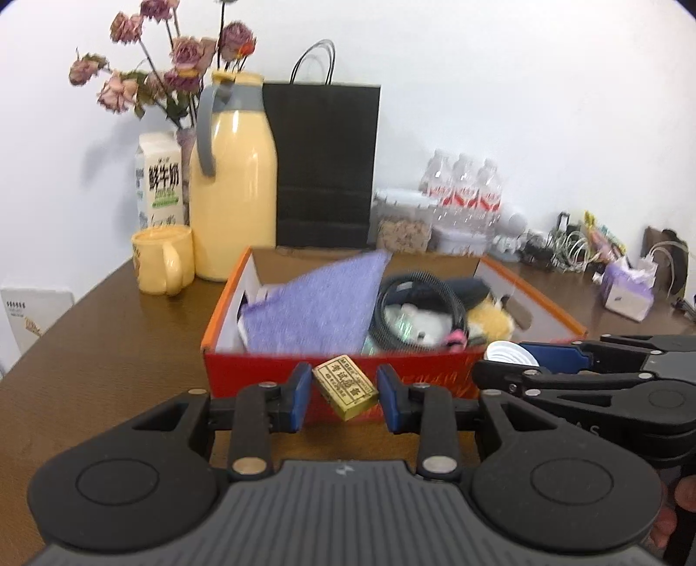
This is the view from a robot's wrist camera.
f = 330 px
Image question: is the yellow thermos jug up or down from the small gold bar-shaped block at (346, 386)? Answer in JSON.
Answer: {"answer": "up"}
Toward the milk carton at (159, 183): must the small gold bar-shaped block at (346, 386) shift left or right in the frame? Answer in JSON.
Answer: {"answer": "left"}
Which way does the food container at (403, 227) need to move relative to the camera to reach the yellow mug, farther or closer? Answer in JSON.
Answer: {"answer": "closer"}
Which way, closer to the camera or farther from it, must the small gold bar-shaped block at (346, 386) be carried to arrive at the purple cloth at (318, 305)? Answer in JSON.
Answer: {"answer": "farther"}
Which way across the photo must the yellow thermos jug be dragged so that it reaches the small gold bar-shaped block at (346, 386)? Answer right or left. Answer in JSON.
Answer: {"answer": "right"}
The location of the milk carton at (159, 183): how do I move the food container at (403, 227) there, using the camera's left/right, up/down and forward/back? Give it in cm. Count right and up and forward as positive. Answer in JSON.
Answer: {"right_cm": -42.5, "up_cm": 6.4, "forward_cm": -12.4}
